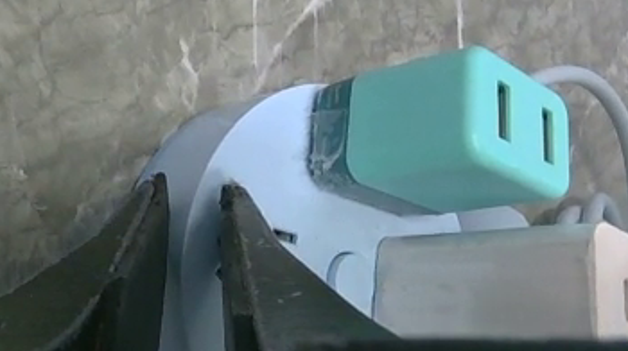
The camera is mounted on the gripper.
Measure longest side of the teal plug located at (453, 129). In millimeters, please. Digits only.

58

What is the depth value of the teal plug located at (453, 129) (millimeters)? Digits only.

140

